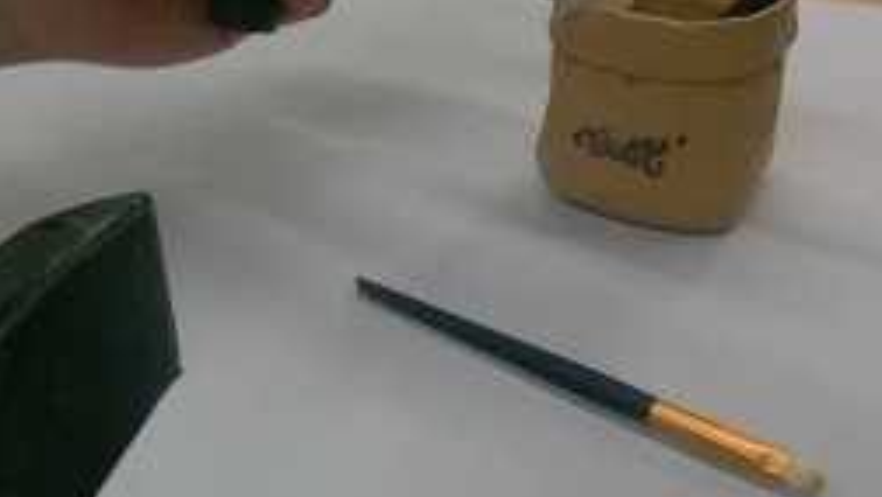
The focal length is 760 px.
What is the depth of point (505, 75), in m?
0.38
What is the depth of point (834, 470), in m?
0.18
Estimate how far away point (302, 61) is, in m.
0.42
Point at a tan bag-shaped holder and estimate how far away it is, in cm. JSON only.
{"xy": [663, 85], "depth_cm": 23.1}
